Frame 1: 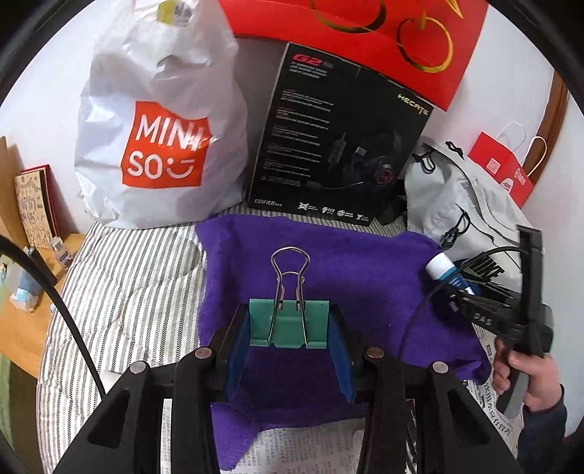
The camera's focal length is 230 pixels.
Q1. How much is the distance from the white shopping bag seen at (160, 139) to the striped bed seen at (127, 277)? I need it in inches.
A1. 5.8 in.

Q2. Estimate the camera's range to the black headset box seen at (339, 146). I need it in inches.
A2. 10.1 in.

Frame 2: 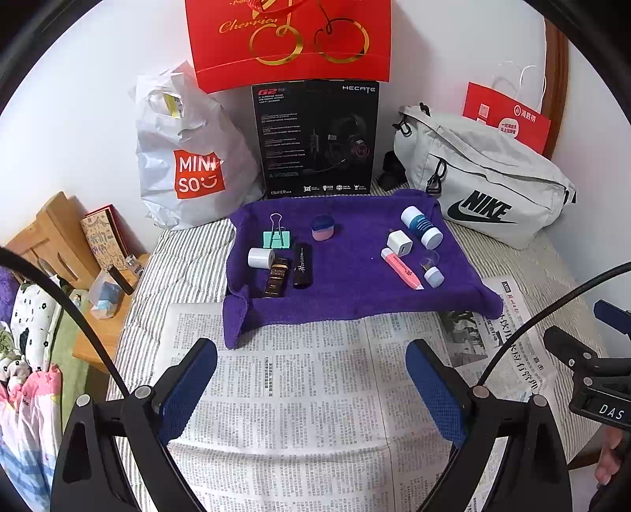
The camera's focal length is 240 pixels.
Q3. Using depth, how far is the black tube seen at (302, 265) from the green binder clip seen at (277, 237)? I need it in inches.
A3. 2.7 in.

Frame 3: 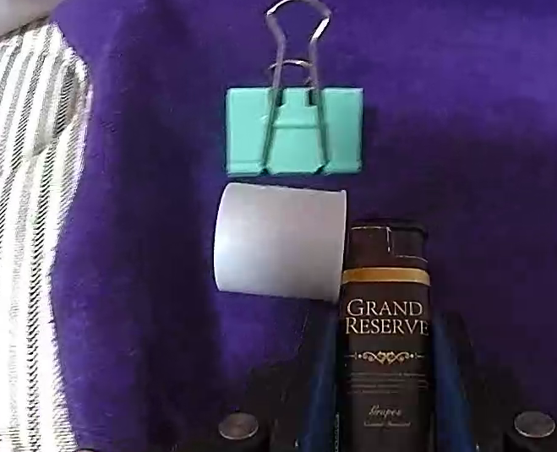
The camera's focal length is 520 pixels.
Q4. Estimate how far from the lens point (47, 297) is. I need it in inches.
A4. 5.9 in.

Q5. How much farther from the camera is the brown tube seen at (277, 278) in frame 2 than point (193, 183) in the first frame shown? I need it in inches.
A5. 4.7 in.

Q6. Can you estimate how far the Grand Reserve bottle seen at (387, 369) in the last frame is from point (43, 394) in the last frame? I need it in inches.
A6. 3.8 in.

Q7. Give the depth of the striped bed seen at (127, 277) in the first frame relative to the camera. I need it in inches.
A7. 7.7 in.

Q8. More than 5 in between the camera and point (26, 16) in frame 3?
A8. Yes.

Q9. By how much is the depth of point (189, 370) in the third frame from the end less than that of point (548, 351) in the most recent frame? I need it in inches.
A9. 2.7 in.

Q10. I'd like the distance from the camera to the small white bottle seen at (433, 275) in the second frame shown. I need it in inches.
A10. 11.8 in.

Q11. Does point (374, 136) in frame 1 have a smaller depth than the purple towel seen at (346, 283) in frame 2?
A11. Yes.

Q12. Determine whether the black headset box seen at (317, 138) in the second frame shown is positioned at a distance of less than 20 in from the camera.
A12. Yes.

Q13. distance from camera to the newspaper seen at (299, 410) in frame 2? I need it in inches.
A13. 8.8 in.

